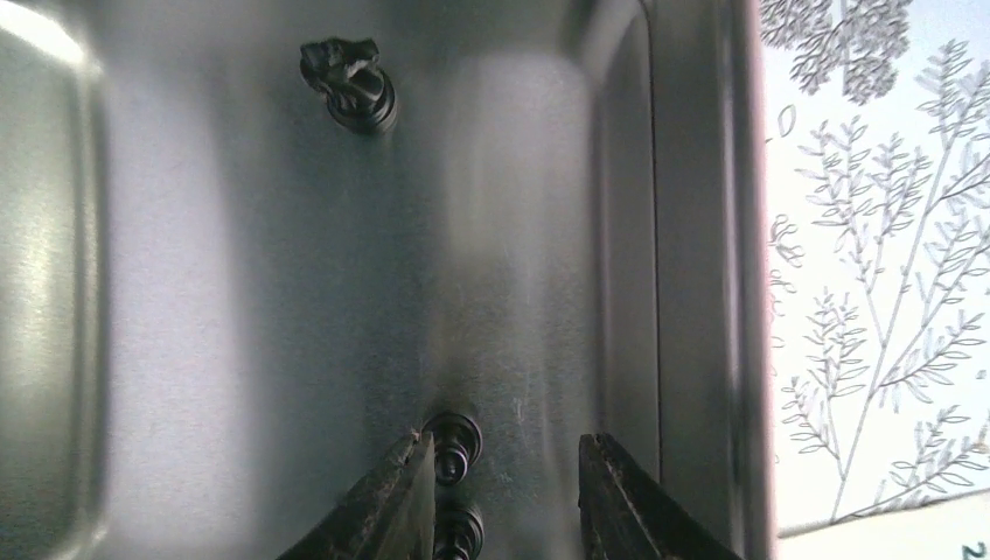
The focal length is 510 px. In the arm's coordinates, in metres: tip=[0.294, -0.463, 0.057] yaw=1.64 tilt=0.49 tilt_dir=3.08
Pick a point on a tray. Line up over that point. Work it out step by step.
Tray: pixel (689, 233)
Going straight down, the gripper lands at: (497, 414)
Gap right in the picture ≈ 0.043 m
Gap up in the picture ≈ 0.045 m
Picture right, in the arm's axes = (cos(yaw), sin(yaw)) = (cos(1.64), sin(1.64)) = (-0.069, 0.998)
Picture up, in the arm's axes = (-sin(yaw), cos(yaw)) = (-0.998, -0.069)
Move = gap right * picture right + gap up * picture up = 0.043 * (-0.069, 0.998) + 0.045 * (-0.998, -0.069) = (-0.048, 0.040) m
Target = tip + move = (0.294, -0.463) + (-0.048, 0.040) = (0.246, -0.423) m
Distance to move = sqrt((-0.048)^2 + 0.040^2) = 0.062 m
Lined up before moving (within 0.02 m)? 0.062 >= 0.02, so no
